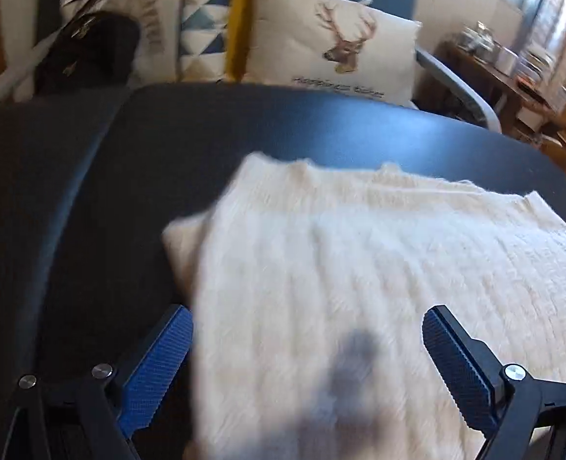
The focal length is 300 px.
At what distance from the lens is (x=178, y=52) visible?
0.63 meters

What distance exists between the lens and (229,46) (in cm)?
73.6

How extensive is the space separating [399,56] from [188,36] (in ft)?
1.93

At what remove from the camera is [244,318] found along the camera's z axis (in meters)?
0.15

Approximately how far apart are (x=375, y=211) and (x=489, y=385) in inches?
6.81

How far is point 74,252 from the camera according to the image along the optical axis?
0.19 metres

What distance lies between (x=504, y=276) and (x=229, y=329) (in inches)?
8.09

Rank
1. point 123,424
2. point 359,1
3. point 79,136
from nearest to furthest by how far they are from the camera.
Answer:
point 123,424, point 79,136, point 359,1

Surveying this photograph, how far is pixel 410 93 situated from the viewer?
0.81 metres

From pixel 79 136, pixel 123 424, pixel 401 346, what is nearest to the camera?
pixel 123 424

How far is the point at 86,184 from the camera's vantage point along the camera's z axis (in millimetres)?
229

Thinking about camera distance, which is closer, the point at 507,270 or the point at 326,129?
the point at 507,270

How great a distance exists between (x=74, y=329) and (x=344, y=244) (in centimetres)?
18.9

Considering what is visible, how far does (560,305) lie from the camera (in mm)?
168

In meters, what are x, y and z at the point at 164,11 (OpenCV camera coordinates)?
(-0.303, -0.530, 0.558)

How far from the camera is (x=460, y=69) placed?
1085mm

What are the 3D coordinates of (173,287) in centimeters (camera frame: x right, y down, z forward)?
(-7.2, 3.7, 18.6)

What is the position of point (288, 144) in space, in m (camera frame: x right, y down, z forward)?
(0.005, -0.087, 0.299)

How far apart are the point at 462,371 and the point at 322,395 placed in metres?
0.07

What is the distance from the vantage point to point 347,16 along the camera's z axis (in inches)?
25.65

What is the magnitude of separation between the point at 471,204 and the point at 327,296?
0.622ft

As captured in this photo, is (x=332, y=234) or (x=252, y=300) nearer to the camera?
(x=252, y=300)

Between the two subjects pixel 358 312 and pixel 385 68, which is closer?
pixel 358 312
